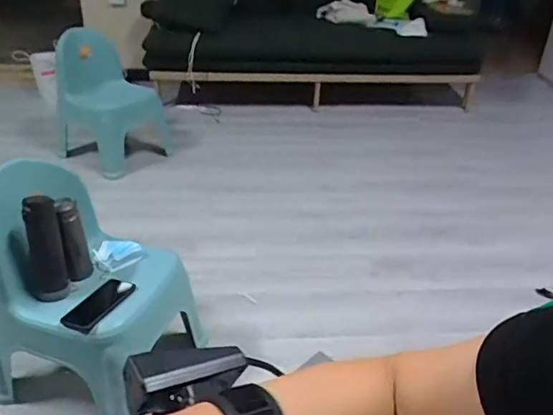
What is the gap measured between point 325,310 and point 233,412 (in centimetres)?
147.5

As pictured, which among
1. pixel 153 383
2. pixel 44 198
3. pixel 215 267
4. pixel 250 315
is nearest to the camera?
pixel 153 383

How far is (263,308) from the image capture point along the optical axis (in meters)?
1.673

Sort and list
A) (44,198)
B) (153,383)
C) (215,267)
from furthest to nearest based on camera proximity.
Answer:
(215,267), (44,198), (153,383)

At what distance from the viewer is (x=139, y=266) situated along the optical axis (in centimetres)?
132.6

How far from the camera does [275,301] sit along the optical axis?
1716 millimetres

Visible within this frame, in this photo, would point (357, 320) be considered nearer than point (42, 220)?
No

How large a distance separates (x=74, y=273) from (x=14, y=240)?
0.550ft

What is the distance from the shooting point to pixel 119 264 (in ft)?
4.284

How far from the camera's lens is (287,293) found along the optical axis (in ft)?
5.783

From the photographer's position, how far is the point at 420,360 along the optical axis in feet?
1.102

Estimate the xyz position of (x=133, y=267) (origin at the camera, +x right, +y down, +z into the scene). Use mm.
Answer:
(-363, 152, 1320)

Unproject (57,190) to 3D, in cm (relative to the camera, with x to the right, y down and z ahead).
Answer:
(-48.8, -3.8, 115.8)

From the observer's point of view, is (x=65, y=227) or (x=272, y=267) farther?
(x=272, y=267)

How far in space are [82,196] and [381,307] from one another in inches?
40.54

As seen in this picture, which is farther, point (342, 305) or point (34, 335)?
point (342, 305)

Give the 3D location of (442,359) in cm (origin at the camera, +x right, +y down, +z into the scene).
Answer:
(10.3, 9.5, 32.4)

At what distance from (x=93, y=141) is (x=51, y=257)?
54.67 inches

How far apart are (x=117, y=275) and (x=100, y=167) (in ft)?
4.570

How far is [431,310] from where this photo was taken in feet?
5.853

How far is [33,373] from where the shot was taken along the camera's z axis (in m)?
1.324

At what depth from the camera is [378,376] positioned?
0.331 m

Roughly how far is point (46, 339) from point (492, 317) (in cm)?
142.4
